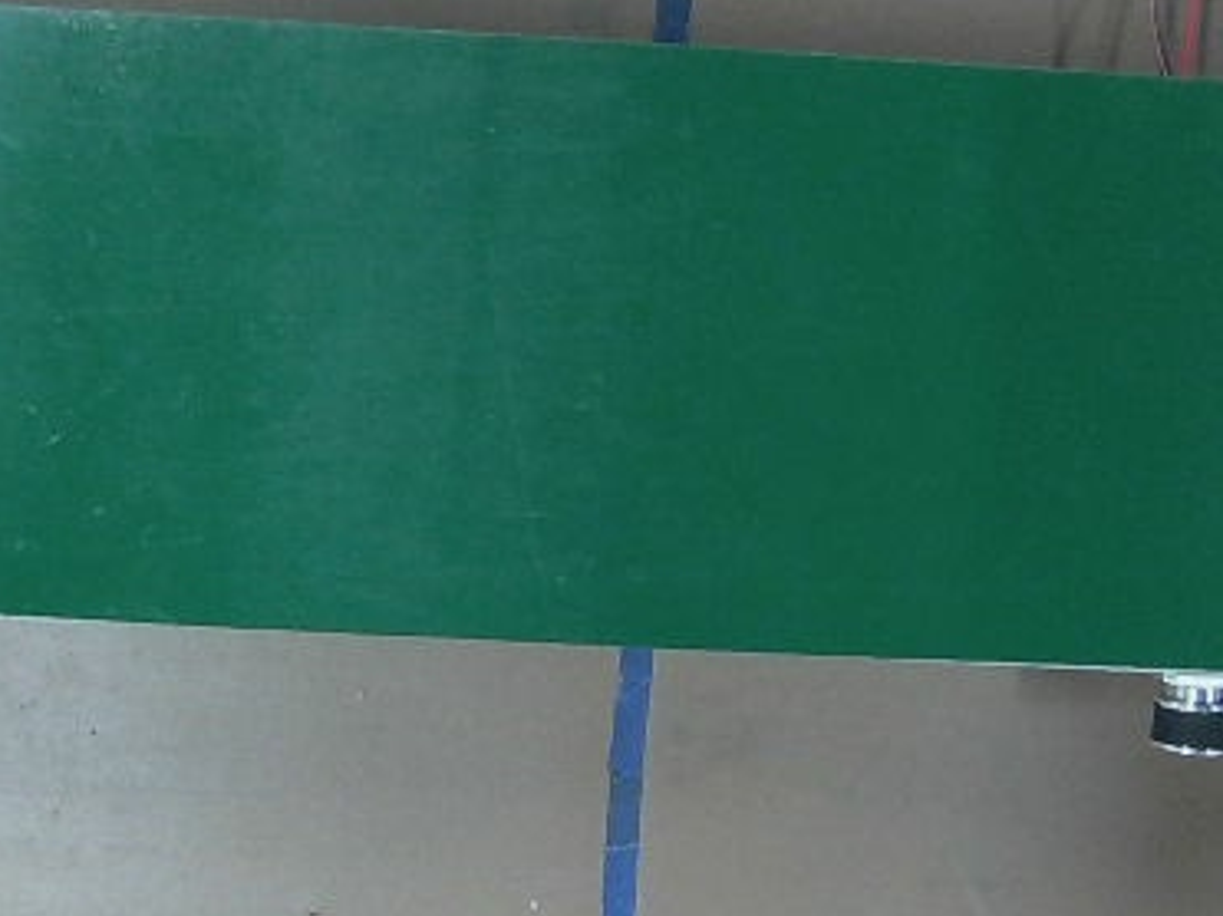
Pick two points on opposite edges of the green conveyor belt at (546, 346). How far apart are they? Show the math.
True span ≈ 14.5 cm
Endpoints: (532, 637), (561, 44)
Apparent span = √((561 - 532)² + (637 - 44)²) = 594 px
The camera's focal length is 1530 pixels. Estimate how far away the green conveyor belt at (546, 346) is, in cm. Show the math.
Distance = focal length · true span / apparent span = 1530 · 14.5 / 594 = 37.3 cm
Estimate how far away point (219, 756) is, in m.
0.462
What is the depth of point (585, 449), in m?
0.383
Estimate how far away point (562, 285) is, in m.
0.378
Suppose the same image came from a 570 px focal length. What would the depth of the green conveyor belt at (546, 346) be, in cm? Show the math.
Distance = focal length · true span / apparent span = 570 · 14.5 / 594 = 13.9 cm
